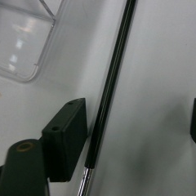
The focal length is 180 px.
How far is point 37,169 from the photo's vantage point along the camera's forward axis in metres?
0.05

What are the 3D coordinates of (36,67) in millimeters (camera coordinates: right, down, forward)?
(-37, -19, 115)

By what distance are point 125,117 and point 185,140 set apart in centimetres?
3.8

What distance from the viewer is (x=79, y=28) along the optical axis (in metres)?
0.12

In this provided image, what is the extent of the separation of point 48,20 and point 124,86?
2.56 inches

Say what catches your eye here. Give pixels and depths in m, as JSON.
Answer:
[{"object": "thin black stick", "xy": [109, 91], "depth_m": 0.107}]

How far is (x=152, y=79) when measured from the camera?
10.5cm

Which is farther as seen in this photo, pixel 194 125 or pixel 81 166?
pixel 81 166

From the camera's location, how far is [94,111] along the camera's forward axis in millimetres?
107

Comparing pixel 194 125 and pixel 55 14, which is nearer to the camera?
pixel 194 125

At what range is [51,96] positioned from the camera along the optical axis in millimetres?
112

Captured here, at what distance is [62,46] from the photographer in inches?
4.55

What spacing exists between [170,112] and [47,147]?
0.233 ft

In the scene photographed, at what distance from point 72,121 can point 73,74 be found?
0.05 metres

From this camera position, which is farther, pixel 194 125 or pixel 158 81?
pixel 158 81

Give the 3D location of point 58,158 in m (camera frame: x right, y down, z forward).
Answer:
(-0.014, 0.022, 0.065)

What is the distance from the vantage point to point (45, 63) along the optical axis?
0.378 ft

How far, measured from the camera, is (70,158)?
70mm
